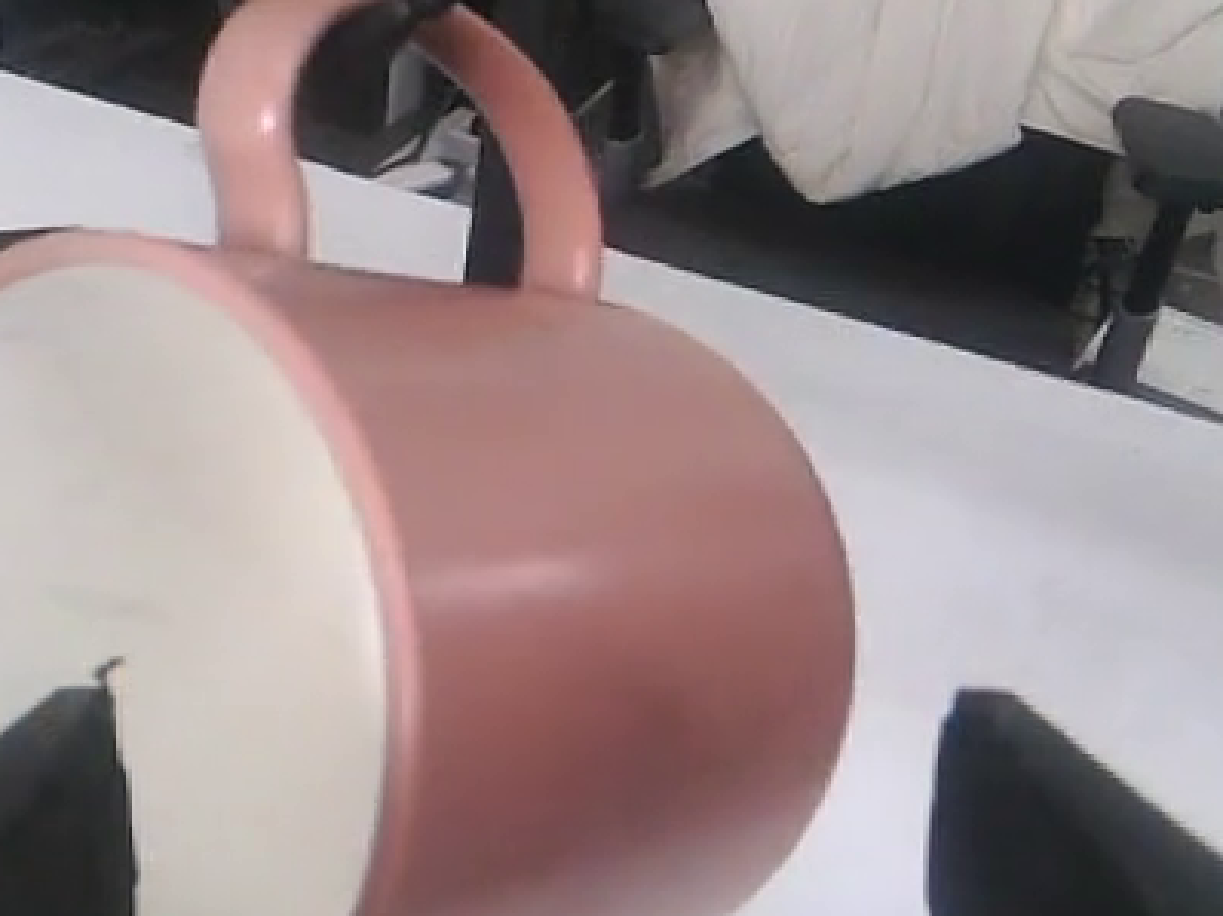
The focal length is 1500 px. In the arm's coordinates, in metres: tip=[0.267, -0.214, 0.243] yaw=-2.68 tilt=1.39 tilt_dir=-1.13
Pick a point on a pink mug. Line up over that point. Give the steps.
Pink mug: pixel (586, 614)
Going straight down, the gripper lands at: (531, 866)
Error right in the image ~ 0.004 m
Error up in the image ~ 0.018 m
Image right, in the arm's axes = (cos(yaw), sin(yaw)) = (cos(-2.68), sin(-2.68)) = (-0.895, -0.445)
Image up, in the arm's axes = (-sin(yaw), cos(yaw)) = (0.445, -0.895)
Move = error right * image right + error up * image up = 0.004 * (-0.895, -0.445) + 0.018 * (0.445, -0.895) = (0.004, -0.018) m
Target = tip + move = (0.267, -0.214) + (0.004, -0.018) = (0.271, -0.232) m
Length of the move = sqrt(0.004**2 + (-0.018)**2) = 0.018 m
Lined up before the move (within 0.02 m)? 0.018 < 0.02, so yes
